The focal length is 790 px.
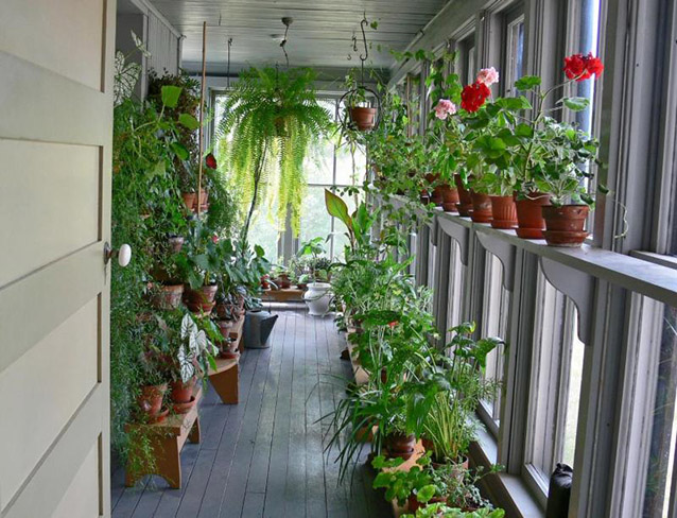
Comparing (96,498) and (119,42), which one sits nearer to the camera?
(96,498)

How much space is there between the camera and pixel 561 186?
7.04 ft

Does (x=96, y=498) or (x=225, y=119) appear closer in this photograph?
(x=96, y=498)

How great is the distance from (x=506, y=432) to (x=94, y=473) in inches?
60.3

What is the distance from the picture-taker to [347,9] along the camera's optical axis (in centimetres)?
491

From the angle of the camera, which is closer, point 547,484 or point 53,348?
point 53,348

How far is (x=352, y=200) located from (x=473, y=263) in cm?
475

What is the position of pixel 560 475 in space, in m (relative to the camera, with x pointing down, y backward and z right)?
(0.66, -2.40, 0.68)

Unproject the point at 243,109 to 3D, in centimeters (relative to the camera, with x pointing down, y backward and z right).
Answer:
(-119, -630, -76)

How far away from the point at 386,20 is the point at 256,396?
2585 millimetres

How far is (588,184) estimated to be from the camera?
2420 millimetres

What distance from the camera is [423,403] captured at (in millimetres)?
2641

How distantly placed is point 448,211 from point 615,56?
1525 mm

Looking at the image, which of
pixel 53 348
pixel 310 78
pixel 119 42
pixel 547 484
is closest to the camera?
pixel 53 348

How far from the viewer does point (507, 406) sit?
2998mm

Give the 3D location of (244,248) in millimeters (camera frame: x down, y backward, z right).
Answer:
(-71, -5562, -660)

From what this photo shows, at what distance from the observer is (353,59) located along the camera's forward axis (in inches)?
281

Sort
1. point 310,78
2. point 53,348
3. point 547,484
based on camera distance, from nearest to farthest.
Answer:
point 53,348, point 547,484, point 310,78

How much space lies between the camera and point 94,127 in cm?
210

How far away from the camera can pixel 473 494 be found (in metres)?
2.80

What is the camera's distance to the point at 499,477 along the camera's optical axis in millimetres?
2963

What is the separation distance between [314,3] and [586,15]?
254cm

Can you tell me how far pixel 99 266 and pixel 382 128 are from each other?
305 centimetres
